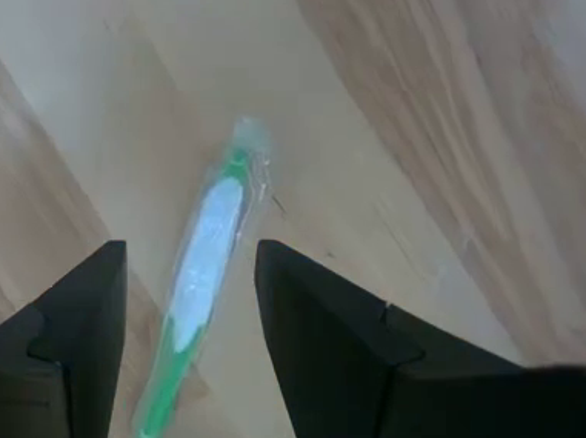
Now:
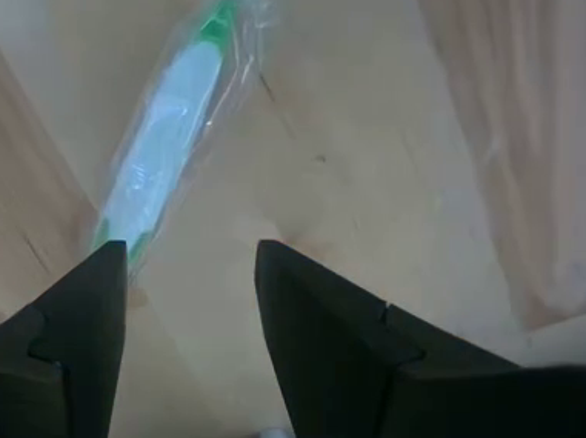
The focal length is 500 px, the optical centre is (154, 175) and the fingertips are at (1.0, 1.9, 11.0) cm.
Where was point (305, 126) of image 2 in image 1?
[313, 229]
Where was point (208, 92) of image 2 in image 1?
[236, 212]
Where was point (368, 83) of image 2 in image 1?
[354, 194]
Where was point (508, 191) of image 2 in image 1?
[492, 270]
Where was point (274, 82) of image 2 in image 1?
[283, 199]
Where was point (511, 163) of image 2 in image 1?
[485, 247]
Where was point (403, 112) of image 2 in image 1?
[386, 213]
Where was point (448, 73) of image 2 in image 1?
[411, 180]
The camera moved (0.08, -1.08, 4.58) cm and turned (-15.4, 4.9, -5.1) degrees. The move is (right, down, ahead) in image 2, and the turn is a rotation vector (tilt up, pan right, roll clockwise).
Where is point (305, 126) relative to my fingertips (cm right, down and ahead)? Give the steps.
Match in image 1: (313, 229)
Lens distortion: small
With the camera's turn undone = (313, 229) rotated by (15.4, -4.9, 5.1) degrees = (268, 106)
Disparity in x = 268 - 305 = -37 px
Pixels from centre = 268 - 154 = 114 px
Depth = (focal length × move right - pixels from centre × move ahead) / disparity = (500 × 0.08 - 114 × 4.58) / (-37) = (40 - 522.12) / (-37) = -482.12 / (-37) = 13.0 cm
Right of the camera = (x - centre x) × depth / focal length = (305 - 154) × 13.0 / 500 = 3.9 cm
Down from the camera = (y - centre y) × depth / focal length = (126 - 175) × 13.0 / 500 = -1.3 cm
Offset = (right, down, depth) - fingertips = (3.9, -1.3, 13.0) - (1.0, 1.9, 11.0) = (2.9, -3.2, 2.0) cm
Would closing now pinch that exact spot? no
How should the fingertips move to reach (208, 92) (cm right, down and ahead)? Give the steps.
Match in image 1: (236, 212)
Lens distortion: small
With the camera's turn undone = (236, 212) rotated by (15.4, -4.9, 5.1) degrees = (196, 82)
Disparity in x = 196 - 208 = -12 px
Pixels from centre = 196 - 154 = 42 px
Depth = (focal length × move right - pixels from centre × move ahead) / disparity = (500 × 0.08 - 42 × 4.58) / (-12) = (40 - 192.36) / (-12) = -152.36 / (-12) = 12.7 cm
Right of the camera = (x - centre x) × depth / focal length = (208 - 154) × 12.7 / 500 = 1.4 cm
Down from the camera = (y - centre y) × depth / focal length = (92 - 175) × 12.7 / 500 = -2.1 cm
Offset = (right, down, depth) - fingertips = (1.4, -2.1, 12.7) - (1.0, 1.9, 11.0) = (0.4, -4.0, 1.7) cm
Would closing now pinch that exact spot? no
